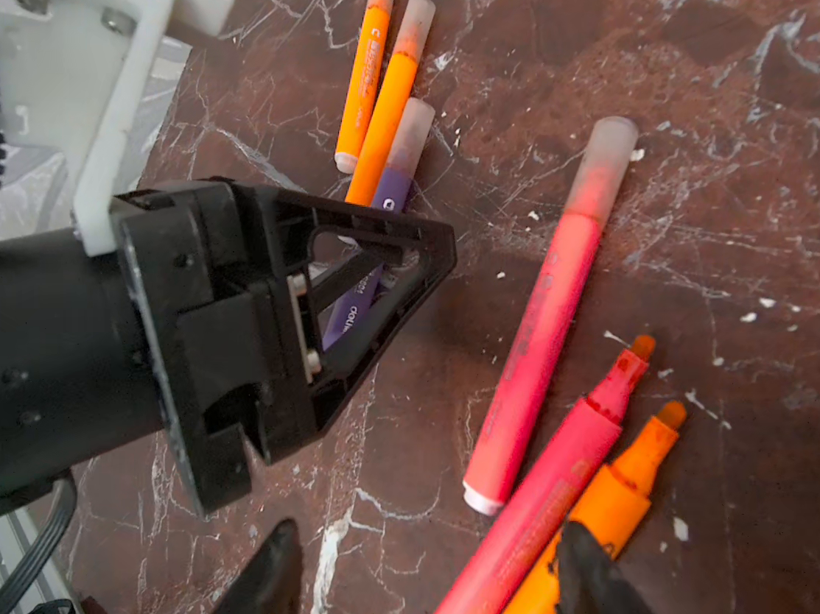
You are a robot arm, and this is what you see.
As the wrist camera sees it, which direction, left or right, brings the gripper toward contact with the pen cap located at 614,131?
Right
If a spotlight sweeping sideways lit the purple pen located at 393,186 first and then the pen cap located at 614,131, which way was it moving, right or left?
Right
